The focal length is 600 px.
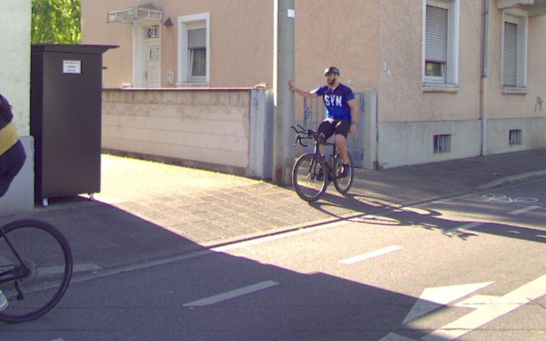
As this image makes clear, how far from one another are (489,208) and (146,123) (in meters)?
6.47

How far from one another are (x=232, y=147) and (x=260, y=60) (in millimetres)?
4599

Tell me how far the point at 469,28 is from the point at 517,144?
4.01 meters

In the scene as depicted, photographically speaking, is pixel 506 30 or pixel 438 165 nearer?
pixel 438 165

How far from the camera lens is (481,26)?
51.3 feet

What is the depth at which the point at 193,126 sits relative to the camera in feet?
36.6

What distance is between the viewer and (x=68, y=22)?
90.6ft

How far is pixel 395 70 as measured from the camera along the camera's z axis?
12.8 metres

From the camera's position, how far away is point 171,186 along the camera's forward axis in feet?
29.3

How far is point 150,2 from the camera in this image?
17.1m

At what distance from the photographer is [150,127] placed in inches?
474

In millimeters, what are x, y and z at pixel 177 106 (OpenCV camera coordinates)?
(-1825, -1174, 11399)

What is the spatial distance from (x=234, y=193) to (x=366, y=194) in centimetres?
214

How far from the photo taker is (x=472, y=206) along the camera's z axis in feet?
30.1

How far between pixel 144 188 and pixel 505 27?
1195cm

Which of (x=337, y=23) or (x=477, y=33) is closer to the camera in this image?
(x=337, y=23)

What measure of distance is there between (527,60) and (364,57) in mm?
7520

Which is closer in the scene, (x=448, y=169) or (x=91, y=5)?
(x=448, y=169)

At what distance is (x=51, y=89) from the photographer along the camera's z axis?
23.1ft

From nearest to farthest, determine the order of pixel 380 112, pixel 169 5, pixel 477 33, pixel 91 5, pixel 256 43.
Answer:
pixel 380 112
pixel 256 43
pixel 477 33
pixel 169 5
pixel 91 5

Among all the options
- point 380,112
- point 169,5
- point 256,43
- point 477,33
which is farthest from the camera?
point 169,5

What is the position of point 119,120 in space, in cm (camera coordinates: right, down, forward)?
(-336, -102, 1280)

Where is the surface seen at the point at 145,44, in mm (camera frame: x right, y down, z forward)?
(-3926, -3704, 17938)
